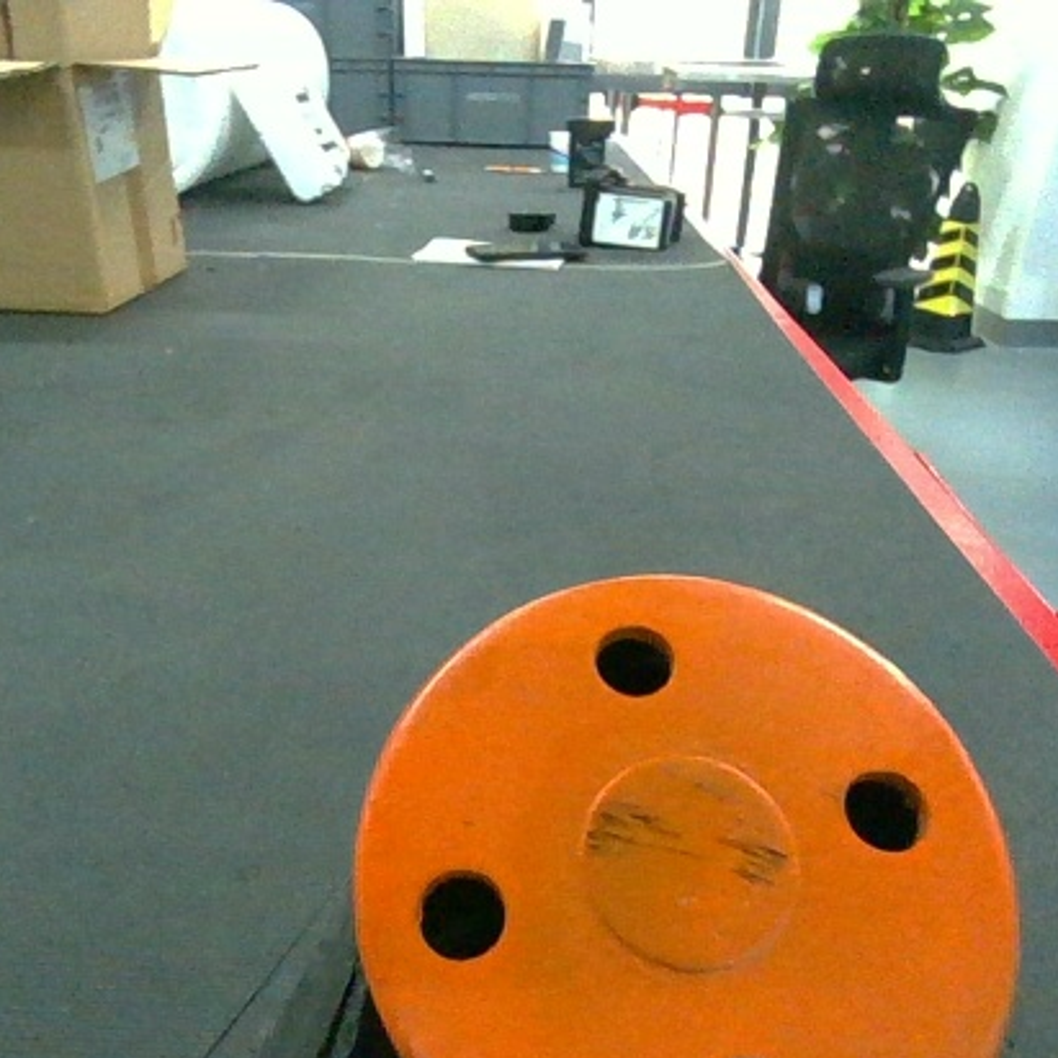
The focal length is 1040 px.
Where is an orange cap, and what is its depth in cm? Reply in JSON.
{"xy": [688, 889], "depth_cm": 6.8}
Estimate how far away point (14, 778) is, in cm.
44.8
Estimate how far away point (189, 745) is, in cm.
47.4
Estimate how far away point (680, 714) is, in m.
0.070
